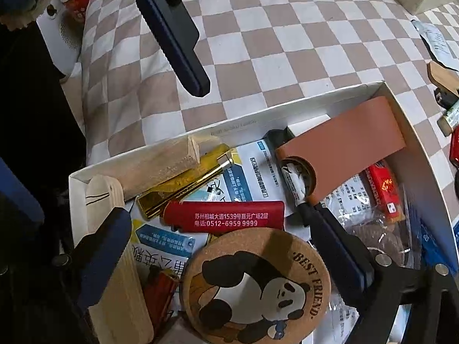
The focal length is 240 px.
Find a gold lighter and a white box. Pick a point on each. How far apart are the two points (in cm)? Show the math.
Gold lighter: at (152, 202), depth: about 16.2 cm
White box: at (411, 166), depth: about 14.9 cm
Difference across the image: about 20.6 cm
Depth difference = 16.2 - 14.9 = 1.3 cm
Straight-line distance = sqrt(difference across the image^2 + depth difference^2) = sqrt(20.6^2 + 1.3^2) = 20.6 cm
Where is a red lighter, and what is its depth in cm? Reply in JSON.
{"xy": [216, 218], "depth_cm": 14.9}
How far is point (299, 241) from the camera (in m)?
0.132
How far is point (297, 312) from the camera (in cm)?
12.0
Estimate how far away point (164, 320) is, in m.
0.135
